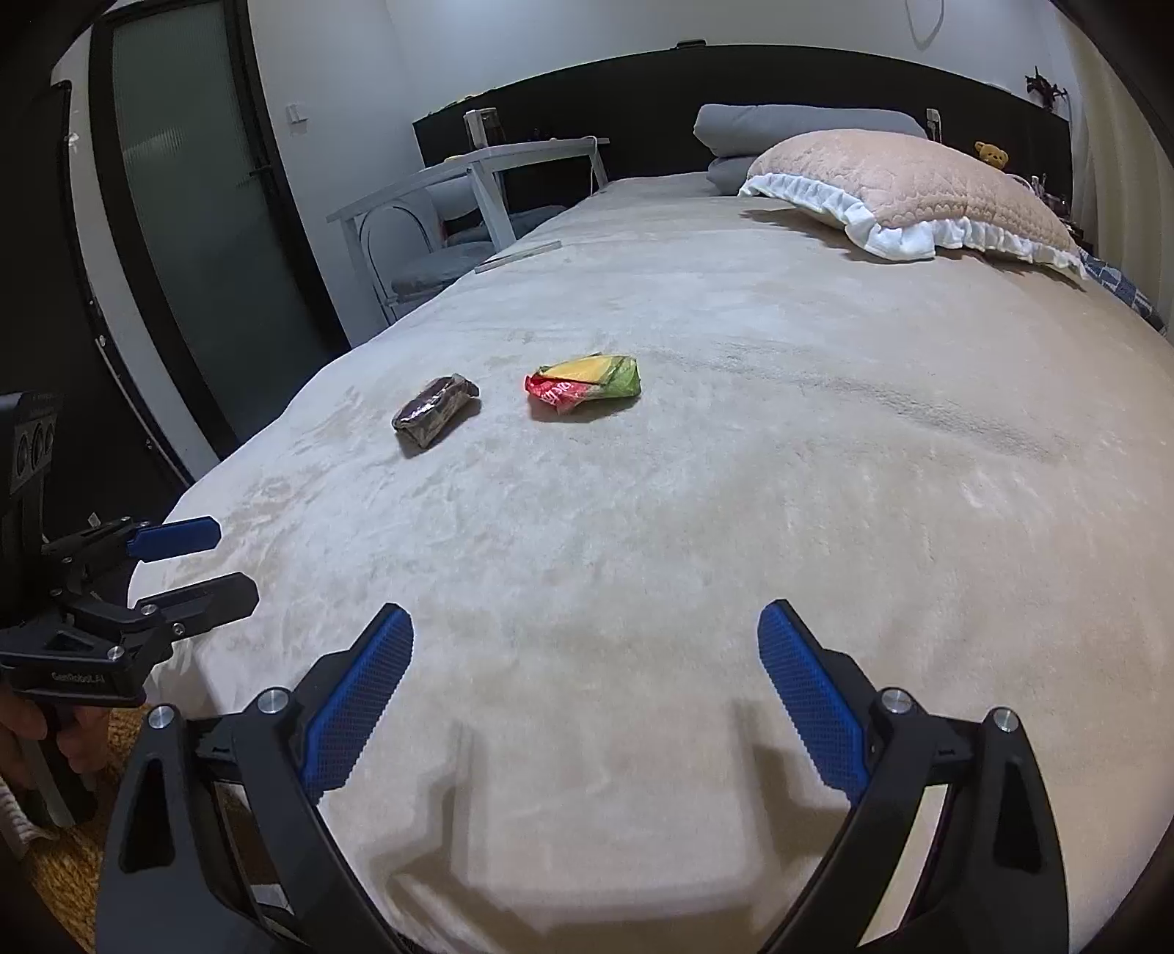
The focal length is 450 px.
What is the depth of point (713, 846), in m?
0.105
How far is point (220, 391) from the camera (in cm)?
109.5
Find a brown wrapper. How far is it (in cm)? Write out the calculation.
Position in the image: (435, 408)
Edge pixels: (404, 437), (467, 380)
Size in pixels = √((467 - 404)² + (437 - 380)²) = 85 px
Real size ≈ 5.7 cm
Distance = focal length × real size / size in pixels = 450 × 5.7 / 85 = 30.2 cm
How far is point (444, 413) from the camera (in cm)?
29.1
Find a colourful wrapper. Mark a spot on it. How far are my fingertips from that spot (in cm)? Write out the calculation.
Where the fingertips would meet: at (584, 611), depth ≈ 12.9 cm
Colourful wrapper: at (585, 382), depth ≈ 26.3 cm
Forward = object depth - fingertip depth = 26.3 - 12.9 = 13.4 cm
Right of the fingertips ≈ 0.2 cm
Down from the fingertips ≈ -9.9 cm
Straight-line distance = √(forward² + right² + down²) = √(13.4² + 0.2² + (-9.9)²) = 16.7 cm
